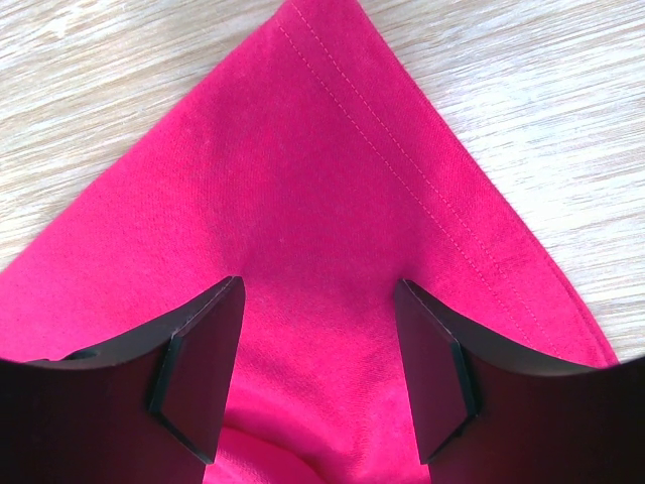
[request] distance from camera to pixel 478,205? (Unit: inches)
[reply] 5.3 inches.
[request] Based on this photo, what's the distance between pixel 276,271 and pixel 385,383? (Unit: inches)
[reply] Just about 2.6 inches.
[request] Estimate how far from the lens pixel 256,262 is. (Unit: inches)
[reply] Estimated at 5.9 inches.
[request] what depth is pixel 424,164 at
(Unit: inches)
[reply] Looks like 5.2 inches.
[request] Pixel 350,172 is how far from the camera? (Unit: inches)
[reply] It's roughly 5.3 inches from the lens.
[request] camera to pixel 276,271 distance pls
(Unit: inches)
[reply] It's 5.9 inches away.
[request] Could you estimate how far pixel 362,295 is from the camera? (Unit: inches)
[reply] Estimated at 5.9 inches.
